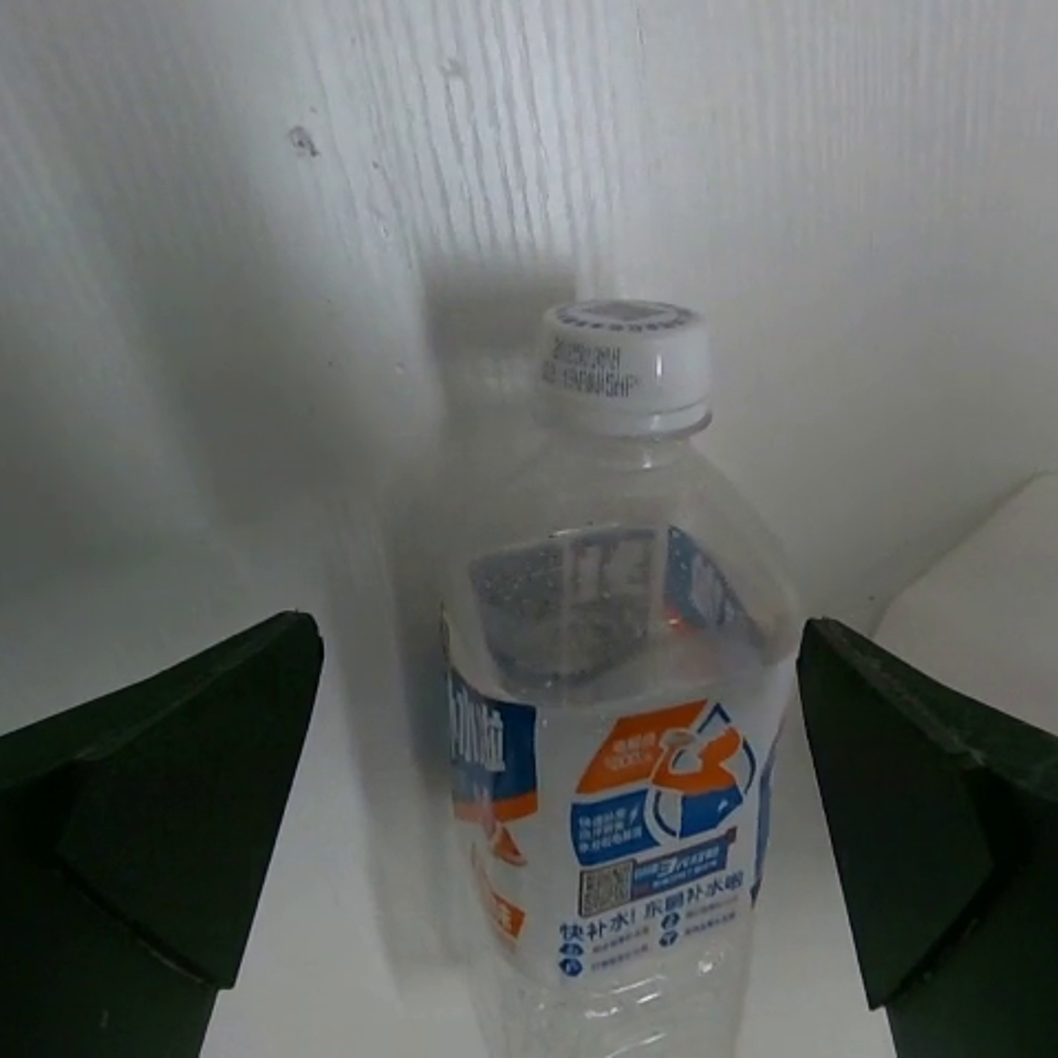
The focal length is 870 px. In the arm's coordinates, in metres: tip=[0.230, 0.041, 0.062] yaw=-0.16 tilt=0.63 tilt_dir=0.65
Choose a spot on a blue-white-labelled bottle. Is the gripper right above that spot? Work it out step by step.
Blue-white-labelled bottle: at (624, 607)
Where the gripper would land: (549, 629)
Gap right in the picture ≈ 0.012 m
Gap up in the picture ≈ 0.004 m
Picture right, in the arm's axes = (cos(yaw), sin(yaw)) = (cos(-0.16), sin(-0.16)) = (0.987, -0.159)
Picture up, in the arm's axes = (-sin(yaw), cos(yaw)) = (0.159, 0.987)
Move = gap right · picture right + gap up · picture up = 0.012 · (0.987, -0.159) + 0.004 · (0.159, 0.987) = (0.012, 0.002) m
Goal = tip + move = (0.230, 0.041) + (0.012, 0.002) = (0.242, 0.043) m
Distance to move = √(0.012² + 0.002²) = 0.012 m
Lined up (within 0.02 m)? 0.012 < 0.02, so yes
